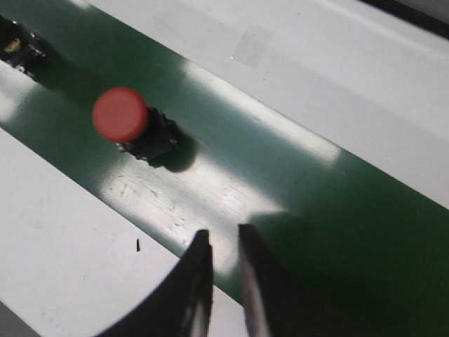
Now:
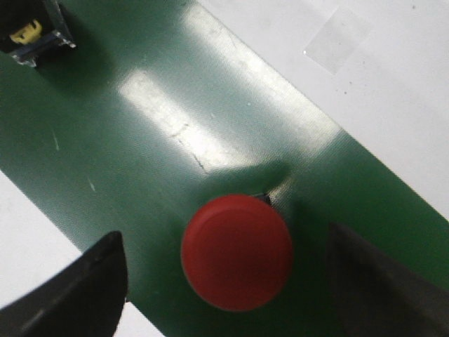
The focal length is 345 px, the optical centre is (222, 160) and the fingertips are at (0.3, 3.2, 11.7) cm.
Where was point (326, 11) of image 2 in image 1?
[241, 28]
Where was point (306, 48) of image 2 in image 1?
[232, 55]
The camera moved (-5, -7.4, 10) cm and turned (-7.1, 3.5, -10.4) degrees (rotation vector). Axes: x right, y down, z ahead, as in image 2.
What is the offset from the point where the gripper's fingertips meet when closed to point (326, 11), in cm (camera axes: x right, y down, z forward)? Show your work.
Match in image 1: (241, 28)
Lens distortion: small
Corrected for the turn = (241, 28) rotated by (7.1, -3.5, 10.4) degrees = (249, -19)
Disparity in x = 249 − 326 = -77 px
Pixels from centre = 249 − 222 = 27 px
Depth = (focal length × move right − pixels from centre × move ahead) ÷ disparity = (345 × (-5) − 27 × 10) ÷ (-77) = (-1725 − 270) ÷ (-77) = -1995 ÷ (-77) = 25.9 cm
Right of the camera ≈ 7.7 cm
Down from the camera ≈ -11.0 cm
From the fingertips = (right, down, depth) − fingertips = (7.7, -11.0, 25.9) − (0.3, 3.2, 11.7) = (7.4, -14.2, 14.2) cm
Between the fingers? no
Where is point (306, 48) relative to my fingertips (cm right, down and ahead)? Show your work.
Match in image 1: (232, 55)
Lens distortion: small
Corrected for the turn = (232, 55) rotated by (7.1, -3.5, 10.4) degrees = (235, 8)
Disparity in x = 235 − 306 = -71 px
Pixels from centre = 235 − 222 = 13 px
Depth = (focal length × move right − pixels from centre × move ahead) ÷ disparity = (345 × (-5) − 13 × 10) ÷ (-71) = (-1725 − 130) ÷ (-71) = -1855 ÷ (-71) = 26.1 cm
Right of the camera = (x − centre x) × depth ÷ focal length = (306 − 222) × 26.1 ÷ 345 = 6.4 cm
Down from the camera = (y − centre y) × depth ÷ focal length = (48 − 160) × 26.1 ÷ 345 = -8.5 cm
From the fingertips = (right, down, depth) − fingertips = (6.4, -8.5, 26.1) − (0.3, 3.2, 11.7) = (6.1, -11.7, 14.4) cm
Between the fingers? no
